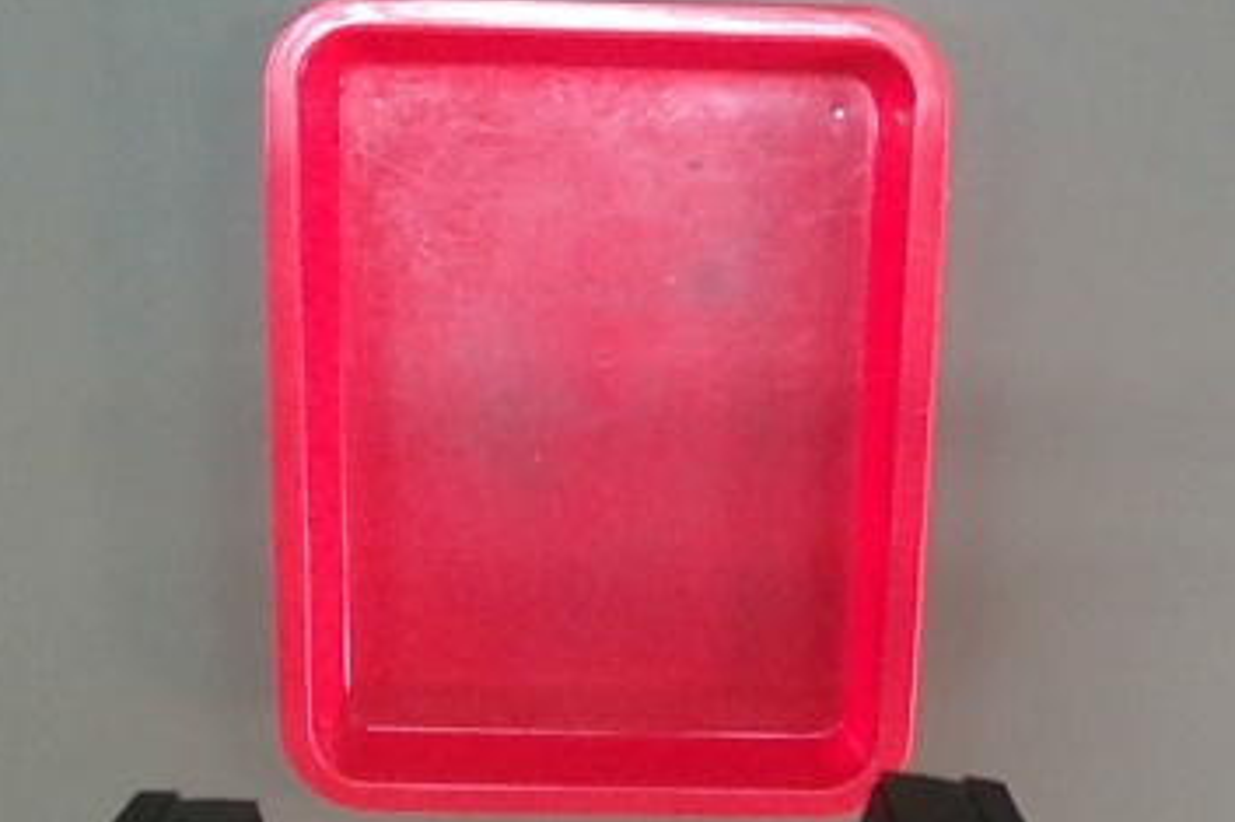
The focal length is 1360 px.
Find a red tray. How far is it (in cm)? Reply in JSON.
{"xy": [603, 257], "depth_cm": 56.0}
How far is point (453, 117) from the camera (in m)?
0.550
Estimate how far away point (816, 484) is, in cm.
57.7
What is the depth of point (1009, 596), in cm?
58.7
